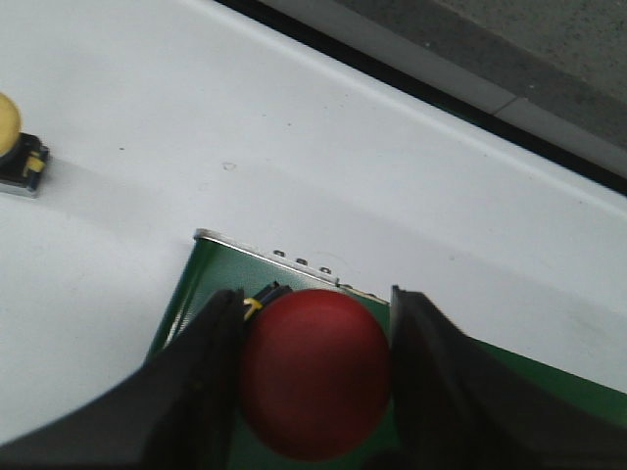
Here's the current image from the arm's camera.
* **point [535, 16] z distance from camera:** 319 millimetres
* **greater camera distance (point [31, 291], point [559, 157]):** Point [559, 157]
* **point [67, 51] vs point [418, 397] depth delta:** 227 millimetres
* **point [64, 189] / point [418, 397] distance:** 274 millimetres
* **point [439, 446] vs point [64, 189] nearer camera:** Point [439, 446]
* **Distance (point [559, 157], point [31, 291]):** 410 millimetres
